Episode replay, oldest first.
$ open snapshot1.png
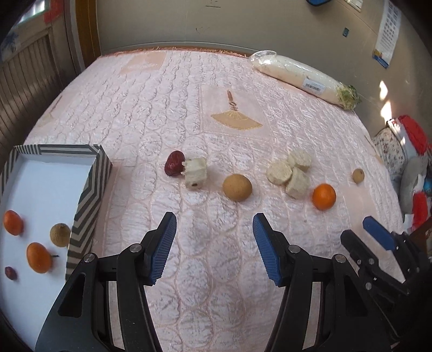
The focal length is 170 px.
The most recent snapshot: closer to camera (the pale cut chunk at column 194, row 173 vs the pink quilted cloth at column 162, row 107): The pale cut chunk.
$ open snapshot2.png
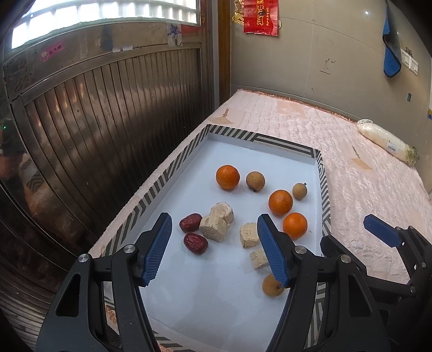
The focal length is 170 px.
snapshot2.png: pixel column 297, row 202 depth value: 8.6 inches.
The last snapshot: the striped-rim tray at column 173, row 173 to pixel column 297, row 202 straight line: 7.3 inches.
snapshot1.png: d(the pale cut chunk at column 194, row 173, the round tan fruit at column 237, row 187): 1.6 inches.
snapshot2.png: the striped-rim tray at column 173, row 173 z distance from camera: 9.3 inches.
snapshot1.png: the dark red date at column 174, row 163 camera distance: 6.3 inches.
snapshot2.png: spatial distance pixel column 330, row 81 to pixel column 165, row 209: 33.1 inches.
